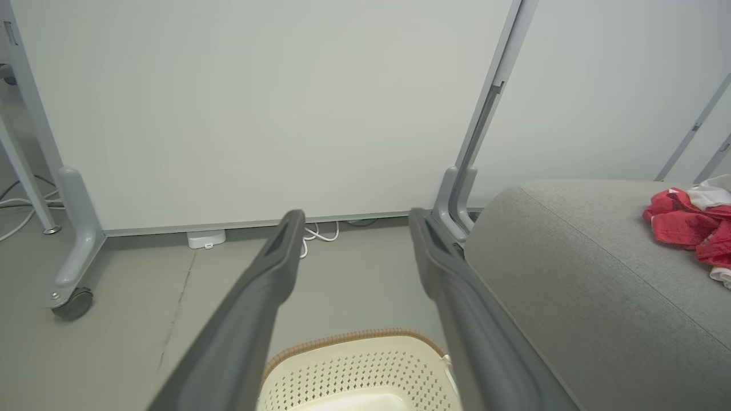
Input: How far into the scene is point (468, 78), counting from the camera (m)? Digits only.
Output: 0.721
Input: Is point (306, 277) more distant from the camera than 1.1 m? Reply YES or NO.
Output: NO
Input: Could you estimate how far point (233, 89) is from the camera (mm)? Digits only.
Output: 566
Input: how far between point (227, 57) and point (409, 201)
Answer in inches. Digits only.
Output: 24.2
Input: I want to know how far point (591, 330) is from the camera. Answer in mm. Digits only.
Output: 407
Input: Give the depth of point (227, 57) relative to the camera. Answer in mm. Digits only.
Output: 533
